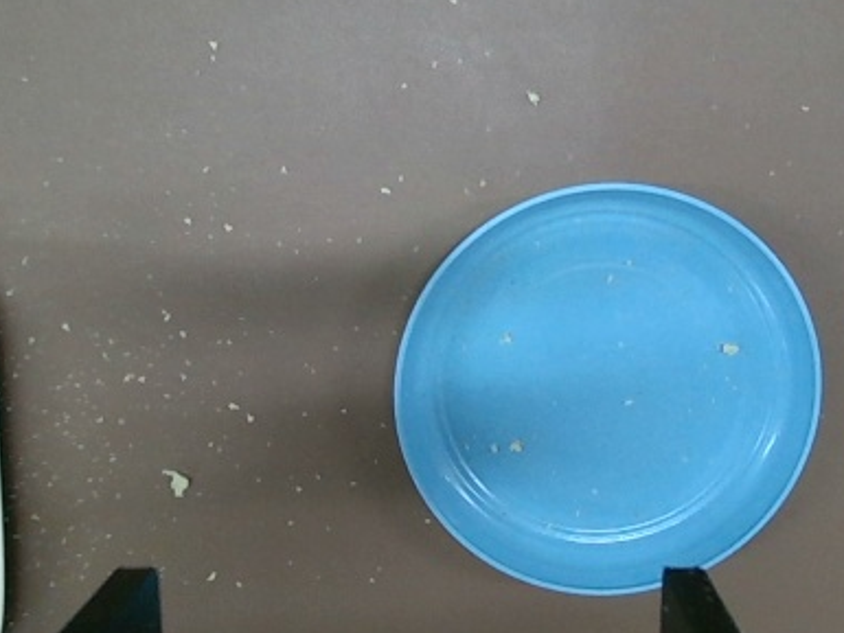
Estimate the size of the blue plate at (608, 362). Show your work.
Real span ≈ 19.9 cm
Opposite edges: (395, 388), (820, 388)
Span in the image = 820 - 395 = 425 px
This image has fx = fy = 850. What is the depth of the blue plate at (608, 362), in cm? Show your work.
Depth = focal length * real span / span in the image = 850 * 19.9 / 425 = 39.8 cm
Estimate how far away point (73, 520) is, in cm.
41.8
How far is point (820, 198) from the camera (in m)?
0.410
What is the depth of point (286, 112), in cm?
39.4
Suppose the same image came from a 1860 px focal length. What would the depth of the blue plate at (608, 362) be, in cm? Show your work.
Depth = focal length * real span / span in the image = 1860 * 19.9 / 425 = 87.1 cm
